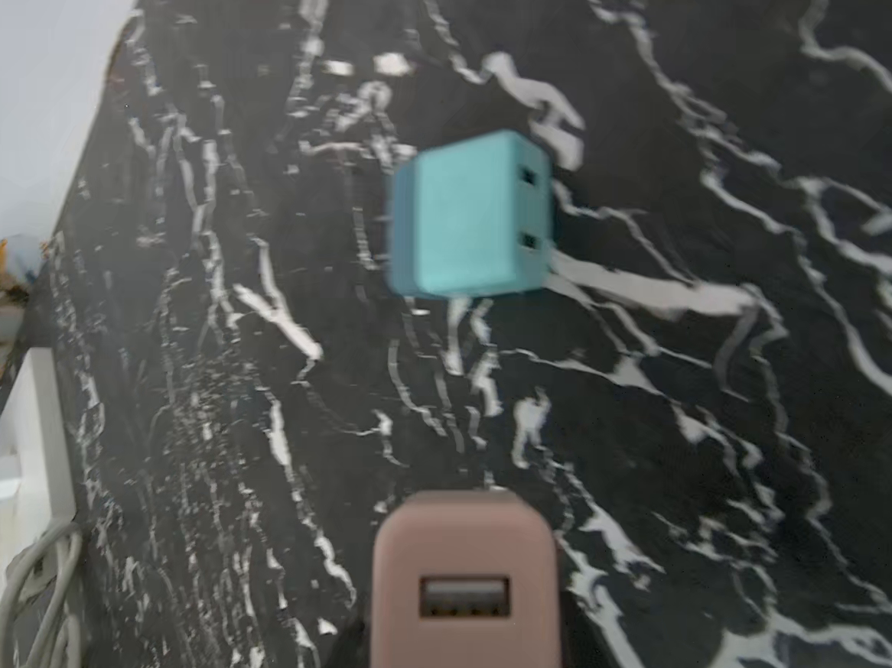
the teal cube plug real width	0.052 meters
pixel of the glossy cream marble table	glossy cream marble table not found
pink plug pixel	(465, 629)
